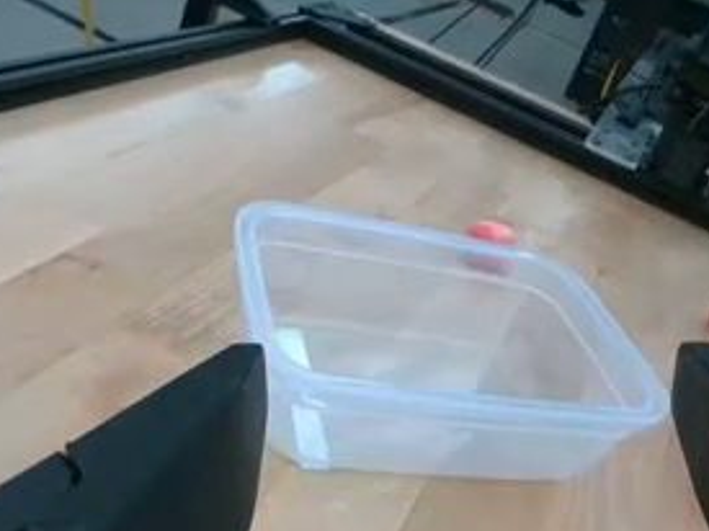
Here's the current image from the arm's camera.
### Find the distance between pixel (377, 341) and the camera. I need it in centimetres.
I'd say 40.1 centimetres.

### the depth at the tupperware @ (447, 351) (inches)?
Roughly 16.1 inches from the viewpoint.

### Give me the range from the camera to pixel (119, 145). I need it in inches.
19.1 inches, roughly.

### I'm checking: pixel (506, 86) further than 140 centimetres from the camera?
no

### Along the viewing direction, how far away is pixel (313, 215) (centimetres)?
Pixel (313, 215) sits about 37.1 centimetres away.

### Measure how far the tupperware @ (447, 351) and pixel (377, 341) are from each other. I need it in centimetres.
Best guess: 3.6 centimetres.

